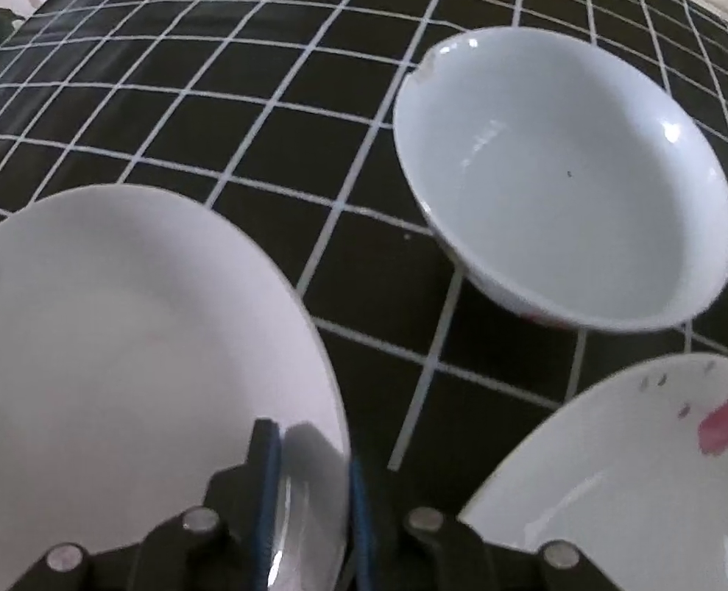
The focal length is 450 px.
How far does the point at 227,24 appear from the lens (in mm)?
229

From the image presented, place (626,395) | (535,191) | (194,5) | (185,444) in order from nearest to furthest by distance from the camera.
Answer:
1. (626,395)
2. (185,444)
3. (535,191)
4. (194,5)

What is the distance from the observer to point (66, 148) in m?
0.194

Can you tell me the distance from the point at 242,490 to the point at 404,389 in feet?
0.232

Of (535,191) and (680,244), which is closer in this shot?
(680,244)

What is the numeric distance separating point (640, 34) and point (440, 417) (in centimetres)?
29.9

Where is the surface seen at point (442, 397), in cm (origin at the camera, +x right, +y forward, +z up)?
(2.6, 14.4, -3.3)

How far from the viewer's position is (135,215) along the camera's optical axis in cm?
13.2

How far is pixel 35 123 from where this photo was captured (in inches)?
8.10

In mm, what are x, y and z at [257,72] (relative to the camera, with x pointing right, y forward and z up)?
(-52, 208, 116)

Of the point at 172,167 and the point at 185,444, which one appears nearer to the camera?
the point at 185,444

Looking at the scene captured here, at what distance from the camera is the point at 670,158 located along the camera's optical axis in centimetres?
13.1

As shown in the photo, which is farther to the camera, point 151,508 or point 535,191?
point 535,191

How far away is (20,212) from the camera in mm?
130

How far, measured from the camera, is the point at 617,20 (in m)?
0.240

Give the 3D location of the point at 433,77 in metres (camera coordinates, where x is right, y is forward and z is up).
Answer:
(0.024, 0.130, 0.069)

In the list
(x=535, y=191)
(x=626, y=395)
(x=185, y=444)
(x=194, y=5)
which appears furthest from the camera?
(x=194, y=5)

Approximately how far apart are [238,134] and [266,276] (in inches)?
3.94

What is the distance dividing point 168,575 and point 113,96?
0.245m

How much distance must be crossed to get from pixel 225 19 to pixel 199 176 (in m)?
0.131

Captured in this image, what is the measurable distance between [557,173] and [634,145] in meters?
0.034

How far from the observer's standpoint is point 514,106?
0.147 meters

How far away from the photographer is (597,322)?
9.6 centimetres
